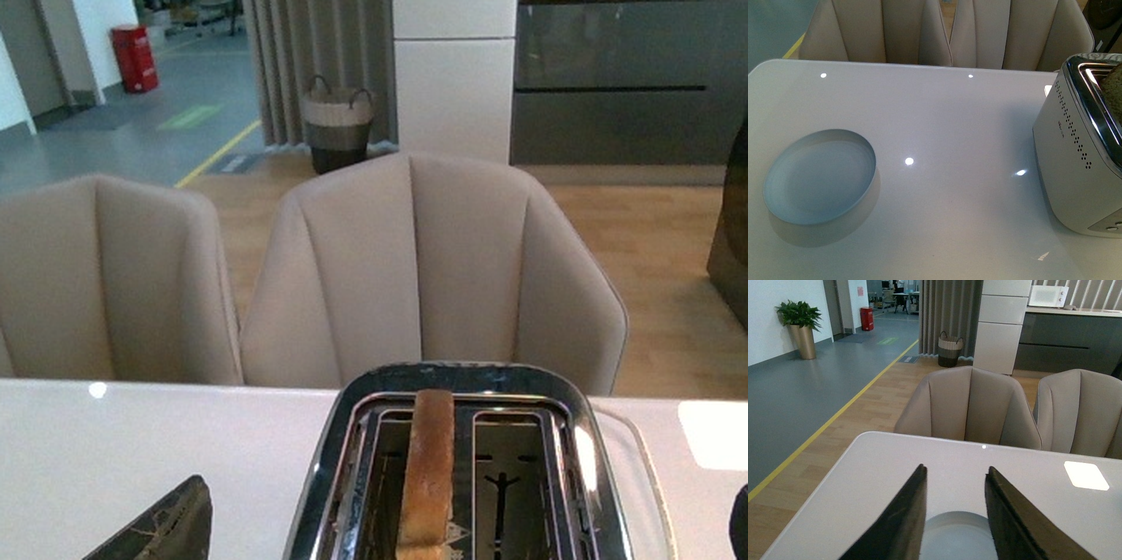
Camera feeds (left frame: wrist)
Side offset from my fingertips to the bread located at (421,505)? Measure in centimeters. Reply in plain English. The lateral offset of the bread located at (421,505) from the gripper fingertips is 0.7 cm left.
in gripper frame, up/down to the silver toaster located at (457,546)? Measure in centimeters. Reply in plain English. Aligning the fingers with the silver toaster located at (457,546), as seen in the wrist camera, takes a vertical move of 14.0 cm down.
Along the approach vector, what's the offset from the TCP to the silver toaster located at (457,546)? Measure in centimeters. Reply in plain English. The forward distance from the fingertips along the approach axis to the silver toaster located at (457,546) is 12.4 cm.
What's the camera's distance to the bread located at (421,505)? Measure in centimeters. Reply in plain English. The distance from the camera to the bread located at (421,505) is 25.5 cm.
